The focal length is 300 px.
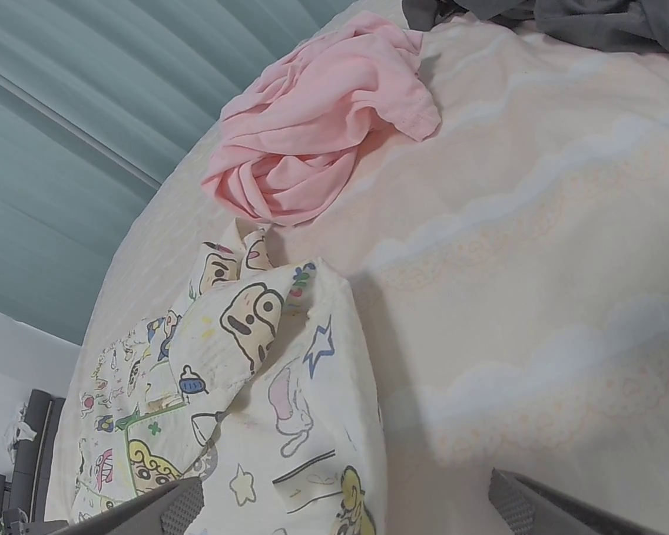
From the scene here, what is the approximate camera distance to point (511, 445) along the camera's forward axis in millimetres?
75

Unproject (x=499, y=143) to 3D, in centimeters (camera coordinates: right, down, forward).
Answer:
(8.6, -6.9, 14.9)

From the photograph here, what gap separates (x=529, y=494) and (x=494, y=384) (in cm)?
4.0

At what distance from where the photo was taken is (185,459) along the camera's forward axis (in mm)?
150

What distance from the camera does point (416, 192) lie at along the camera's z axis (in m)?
0.168

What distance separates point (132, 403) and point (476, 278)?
36.1 cm

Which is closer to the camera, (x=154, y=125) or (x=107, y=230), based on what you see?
(x=154, y=125)

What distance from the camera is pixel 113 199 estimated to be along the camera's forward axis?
1333 millimetres

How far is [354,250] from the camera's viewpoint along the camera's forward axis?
6.83 inches

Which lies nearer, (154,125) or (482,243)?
(482,243)

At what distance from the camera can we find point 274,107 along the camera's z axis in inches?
8.58

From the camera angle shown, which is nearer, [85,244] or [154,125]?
[154,125]

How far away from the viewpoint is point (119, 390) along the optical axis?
334 millimetres

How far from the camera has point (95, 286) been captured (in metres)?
1.638

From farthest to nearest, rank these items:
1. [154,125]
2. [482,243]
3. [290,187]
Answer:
1. [154,125]
2. [290,187]
3. [482,243]

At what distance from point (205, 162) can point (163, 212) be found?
0.185 meters

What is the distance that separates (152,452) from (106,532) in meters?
0.135

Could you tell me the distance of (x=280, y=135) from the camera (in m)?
0.205

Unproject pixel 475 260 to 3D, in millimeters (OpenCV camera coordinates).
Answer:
(59, -5, 123)

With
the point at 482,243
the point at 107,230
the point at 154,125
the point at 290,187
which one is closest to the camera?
the point at 482,243

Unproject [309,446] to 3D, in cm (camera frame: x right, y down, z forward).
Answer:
(-1.1, 7.5, 11.4)

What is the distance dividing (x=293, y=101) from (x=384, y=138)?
69 mm

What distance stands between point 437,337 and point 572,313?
0.050 m
